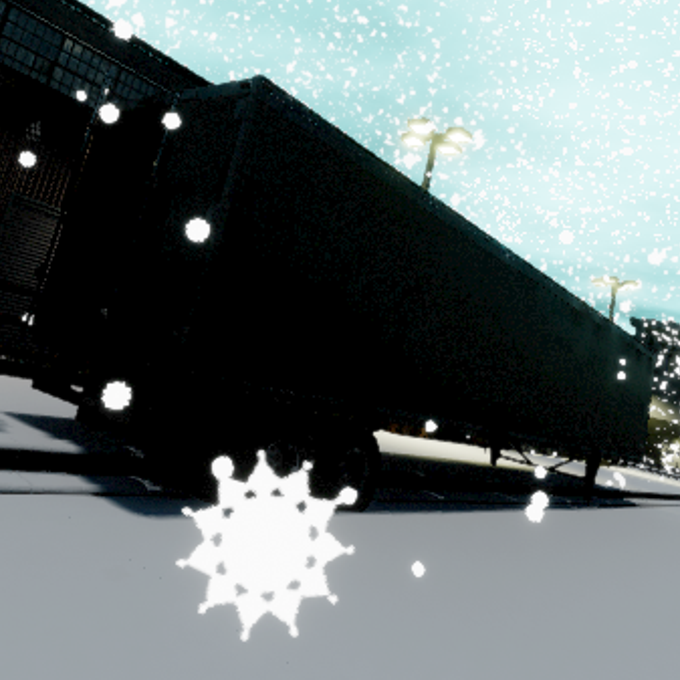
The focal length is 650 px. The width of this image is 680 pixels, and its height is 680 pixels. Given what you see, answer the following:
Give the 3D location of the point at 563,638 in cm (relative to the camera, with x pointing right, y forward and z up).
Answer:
(157, 495, -203)

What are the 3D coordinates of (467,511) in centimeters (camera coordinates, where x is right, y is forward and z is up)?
(182, 979, -235)

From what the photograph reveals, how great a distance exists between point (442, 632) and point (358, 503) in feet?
10.7

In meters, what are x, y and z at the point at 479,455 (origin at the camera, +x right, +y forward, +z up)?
(3.87, 18.78, -3.01)

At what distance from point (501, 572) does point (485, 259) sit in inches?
175

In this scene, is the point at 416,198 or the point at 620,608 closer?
the point at 620,608

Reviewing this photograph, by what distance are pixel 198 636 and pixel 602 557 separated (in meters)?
6.62

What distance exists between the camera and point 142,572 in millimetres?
4146

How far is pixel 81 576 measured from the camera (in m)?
3.90

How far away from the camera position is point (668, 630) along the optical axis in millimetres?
5892

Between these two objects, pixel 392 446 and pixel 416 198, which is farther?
pixel 392 446

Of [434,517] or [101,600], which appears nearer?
[101,600]

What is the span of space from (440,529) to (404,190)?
3958 mm

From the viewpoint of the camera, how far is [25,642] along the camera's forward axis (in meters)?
2.98

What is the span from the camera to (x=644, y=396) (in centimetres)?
1694

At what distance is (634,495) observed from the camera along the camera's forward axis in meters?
18.7

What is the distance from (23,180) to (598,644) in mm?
15065

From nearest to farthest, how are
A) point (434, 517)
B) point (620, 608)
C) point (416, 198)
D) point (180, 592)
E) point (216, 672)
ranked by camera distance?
point (216, 672), point (180, 592), point (620, 608), point (416, 198), point (434, 517)

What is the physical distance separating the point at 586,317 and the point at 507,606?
28.9ft

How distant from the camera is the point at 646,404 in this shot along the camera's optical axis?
17.1 metres

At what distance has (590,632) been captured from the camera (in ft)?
17.2

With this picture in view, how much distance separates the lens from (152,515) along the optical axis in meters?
5.47

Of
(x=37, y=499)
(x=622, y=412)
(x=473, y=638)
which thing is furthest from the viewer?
(x=622, y=412)
